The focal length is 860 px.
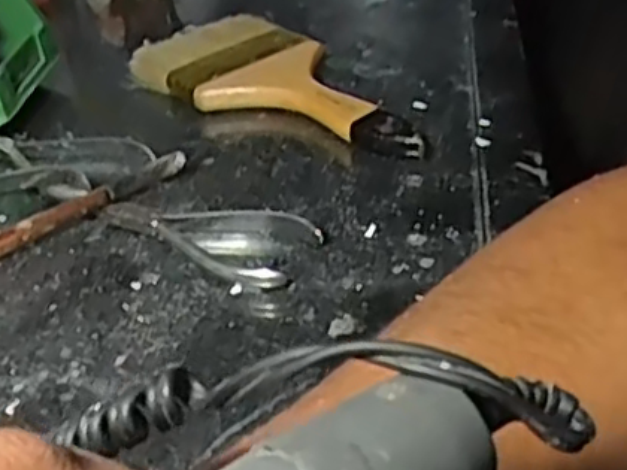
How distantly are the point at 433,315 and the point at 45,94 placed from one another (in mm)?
429

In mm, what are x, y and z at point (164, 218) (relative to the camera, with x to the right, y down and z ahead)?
(-72, -8, 413)

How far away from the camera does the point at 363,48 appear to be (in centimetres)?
58.6

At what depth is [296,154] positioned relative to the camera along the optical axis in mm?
469

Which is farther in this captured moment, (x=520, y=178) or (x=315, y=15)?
(x=315, y=15)

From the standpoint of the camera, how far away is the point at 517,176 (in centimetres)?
43.6

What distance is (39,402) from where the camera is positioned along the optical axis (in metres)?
0.33

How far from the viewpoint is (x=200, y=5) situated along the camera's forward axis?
787mm

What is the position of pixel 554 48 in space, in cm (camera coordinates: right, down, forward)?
(39.6, -30.8, 142.0)

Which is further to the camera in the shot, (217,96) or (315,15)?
(315,15)

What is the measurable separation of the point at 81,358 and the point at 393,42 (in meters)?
0.33

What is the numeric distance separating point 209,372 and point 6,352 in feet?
0.29

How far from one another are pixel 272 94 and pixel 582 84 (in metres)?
1.19

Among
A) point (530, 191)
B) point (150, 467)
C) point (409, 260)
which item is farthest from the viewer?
point (530, 191)

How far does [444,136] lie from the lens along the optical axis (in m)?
0.48

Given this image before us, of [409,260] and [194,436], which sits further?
[409,260]

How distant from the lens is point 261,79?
510 mm

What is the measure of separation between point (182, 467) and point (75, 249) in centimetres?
15.4

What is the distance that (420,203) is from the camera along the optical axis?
42.3cm

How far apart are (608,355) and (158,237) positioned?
22.8 cm

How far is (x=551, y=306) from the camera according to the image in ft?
0.83

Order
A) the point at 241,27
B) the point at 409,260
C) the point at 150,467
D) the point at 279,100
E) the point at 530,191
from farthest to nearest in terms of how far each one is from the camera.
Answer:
1. the point at 241,27
2. the point at 279,100
3. the point at 530,191
4. the point at 409,260
5. the point at 150,467

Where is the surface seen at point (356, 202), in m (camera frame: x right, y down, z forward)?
(0.021, -0.016, 0.422)
